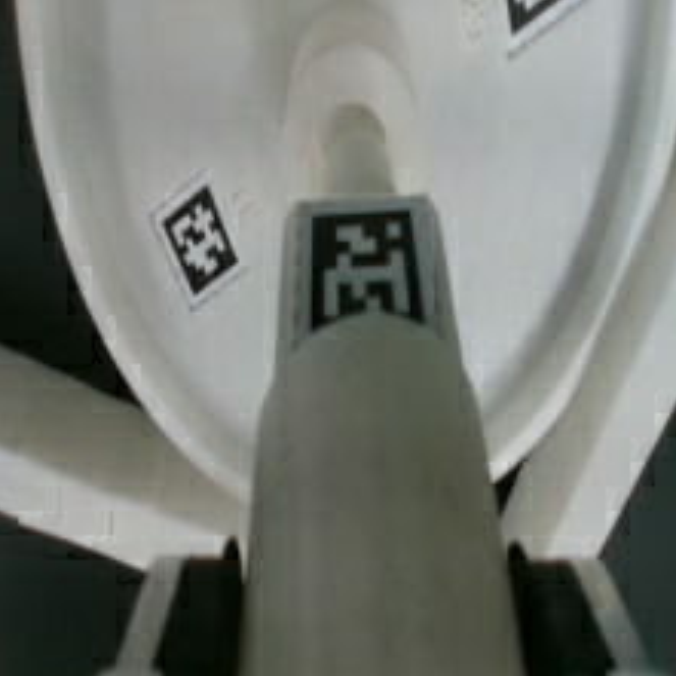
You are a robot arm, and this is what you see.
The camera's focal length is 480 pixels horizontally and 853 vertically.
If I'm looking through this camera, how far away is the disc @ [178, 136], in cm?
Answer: 16.6cm
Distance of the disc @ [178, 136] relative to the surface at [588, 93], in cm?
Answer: 13.7cm
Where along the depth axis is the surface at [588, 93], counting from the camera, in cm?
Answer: 15.8cm
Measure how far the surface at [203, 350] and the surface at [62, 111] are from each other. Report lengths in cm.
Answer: 6.7cm
